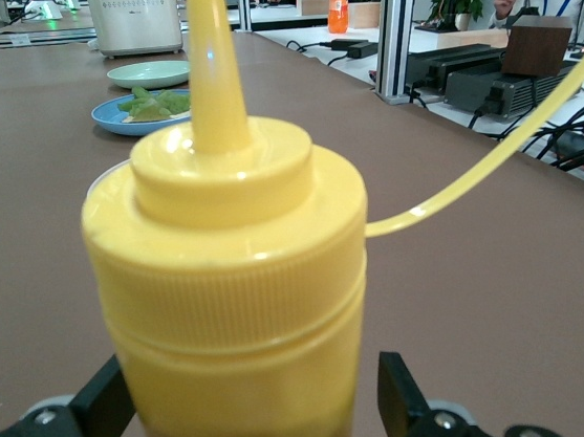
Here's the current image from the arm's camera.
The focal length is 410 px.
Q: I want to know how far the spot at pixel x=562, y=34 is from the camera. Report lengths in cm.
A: Around 58.9 cm.
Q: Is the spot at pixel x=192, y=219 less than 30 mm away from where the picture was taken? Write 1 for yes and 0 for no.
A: 0
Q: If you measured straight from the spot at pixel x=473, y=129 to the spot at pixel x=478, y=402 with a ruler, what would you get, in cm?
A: My estimate is 48.0 cm.
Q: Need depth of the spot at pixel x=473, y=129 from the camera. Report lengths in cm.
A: Maybe 60.4 cm.
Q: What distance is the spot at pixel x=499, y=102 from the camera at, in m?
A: 0.621 m.
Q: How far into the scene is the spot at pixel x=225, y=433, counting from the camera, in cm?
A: The depth is 8.9 cm.
